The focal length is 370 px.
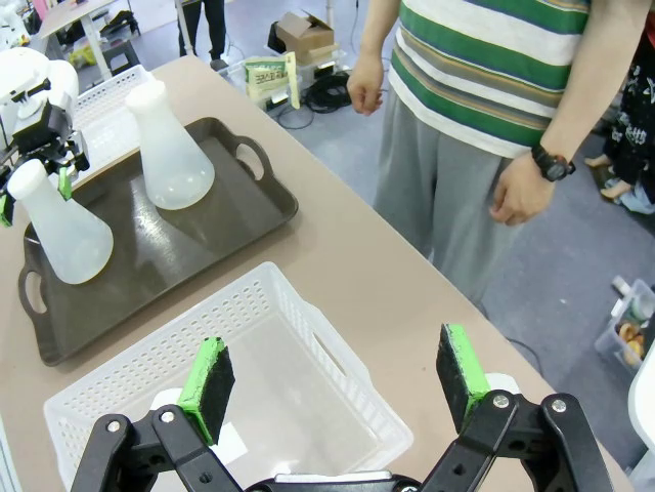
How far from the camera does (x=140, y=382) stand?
341 mm

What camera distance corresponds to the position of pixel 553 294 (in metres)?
1.294

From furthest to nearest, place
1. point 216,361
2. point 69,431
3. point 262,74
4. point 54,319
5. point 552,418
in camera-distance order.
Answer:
point 262,74, point 54,319, point 69,431, point 216,361, point 552,418

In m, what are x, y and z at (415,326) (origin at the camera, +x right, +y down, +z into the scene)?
(0.095, 0.079, 0.392)

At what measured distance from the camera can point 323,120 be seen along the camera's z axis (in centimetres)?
198.8

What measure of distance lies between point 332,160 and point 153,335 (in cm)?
158.2

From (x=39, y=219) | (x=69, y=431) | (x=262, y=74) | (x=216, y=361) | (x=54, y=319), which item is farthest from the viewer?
(x=262, y=74)

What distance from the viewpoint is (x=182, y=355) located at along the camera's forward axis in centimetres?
35.7

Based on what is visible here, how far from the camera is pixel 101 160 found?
573 millimetres

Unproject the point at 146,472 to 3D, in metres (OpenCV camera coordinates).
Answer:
(-0.050, 0.061, 0.082)

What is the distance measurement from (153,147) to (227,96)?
30.1 cm

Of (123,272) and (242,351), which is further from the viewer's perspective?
(123,272)

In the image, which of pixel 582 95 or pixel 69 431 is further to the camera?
pixel 582 95

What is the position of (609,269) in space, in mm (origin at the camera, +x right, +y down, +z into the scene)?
(1273, 67, 1338)

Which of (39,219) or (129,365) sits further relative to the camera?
(39,219)

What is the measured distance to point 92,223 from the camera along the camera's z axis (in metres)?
0.421

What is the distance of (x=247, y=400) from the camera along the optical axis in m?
0.353

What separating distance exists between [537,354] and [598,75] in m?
1.113

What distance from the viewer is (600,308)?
1241 millimetres

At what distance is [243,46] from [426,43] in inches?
104.93

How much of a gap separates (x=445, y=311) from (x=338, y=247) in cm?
15.0

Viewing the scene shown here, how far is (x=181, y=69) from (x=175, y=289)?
0.610 metres

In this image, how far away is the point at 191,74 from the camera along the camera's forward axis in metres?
0.737
